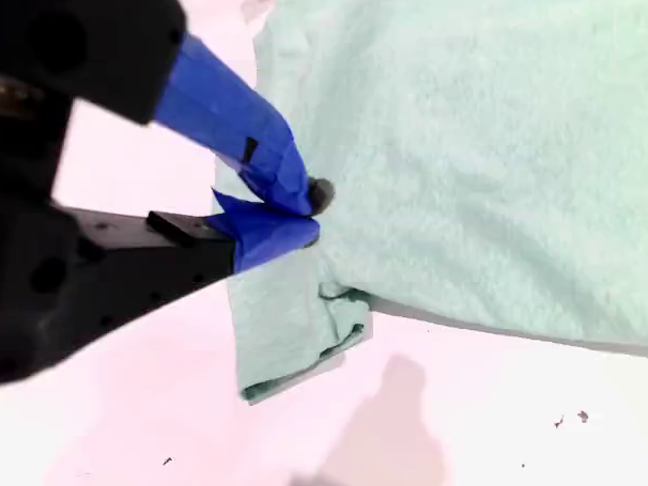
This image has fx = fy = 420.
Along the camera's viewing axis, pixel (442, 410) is 5.1 in out.
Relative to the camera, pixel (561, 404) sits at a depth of 4.5 in.
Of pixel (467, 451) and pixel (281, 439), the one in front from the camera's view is pixel (467, 451).
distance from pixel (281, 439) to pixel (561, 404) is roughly 3.9 in
